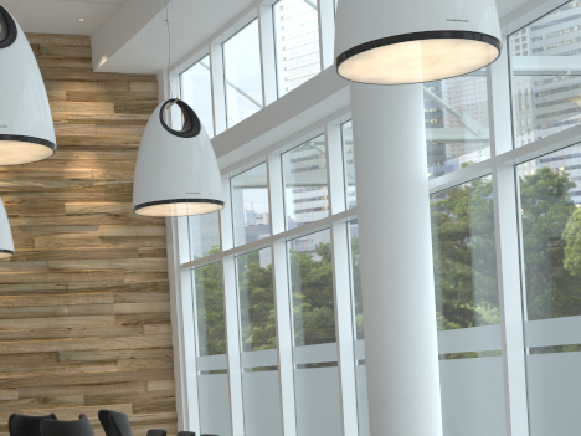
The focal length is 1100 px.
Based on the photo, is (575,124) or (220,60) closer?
(575,124)

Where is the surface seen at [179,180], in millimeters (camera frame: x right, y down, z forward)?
(-1016, -335, 10155)

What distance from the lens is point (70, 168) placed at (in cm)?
1652

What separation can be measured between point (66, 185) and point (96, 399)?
321cm

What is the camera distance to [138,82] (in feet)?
56.0

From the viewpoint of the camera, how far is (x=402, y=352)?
9816 millimetres

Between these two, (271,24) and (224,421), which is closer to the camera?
(271,24)

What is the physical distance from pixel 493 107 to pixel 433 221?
1.56 meters

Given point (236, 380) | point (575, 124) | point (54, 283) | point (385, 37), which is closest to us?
point (385, 37)

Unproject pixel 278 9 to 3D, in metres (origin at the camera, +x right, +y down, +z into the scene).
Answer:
(-0.16, -2.54, 14.13)

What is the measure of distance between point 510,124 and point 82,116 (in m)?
8.64

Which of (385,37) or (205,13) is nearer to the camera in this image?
(385,37)

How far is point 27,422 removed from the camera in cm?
1425

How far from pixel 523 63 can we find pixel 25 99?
4.30 metres

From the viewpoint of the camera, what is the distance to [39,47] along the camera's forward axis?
1665 centimetres

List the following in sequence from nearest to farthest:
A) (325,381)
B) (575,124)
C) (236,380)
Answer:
(575,124) → (325,381) → (236,380)

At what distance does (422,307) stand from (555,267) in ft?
4.46

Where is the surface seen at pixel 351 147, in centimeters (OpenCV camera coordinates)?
(66, -76, 1239)

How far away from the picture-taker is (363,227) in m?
10.2

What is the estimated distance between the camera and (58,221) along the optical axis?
16.3m

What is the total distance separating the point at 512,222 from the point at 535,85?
113cm

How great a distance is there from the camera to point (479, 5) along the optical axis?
5.80 metres

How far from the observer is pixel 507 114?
9.66 m
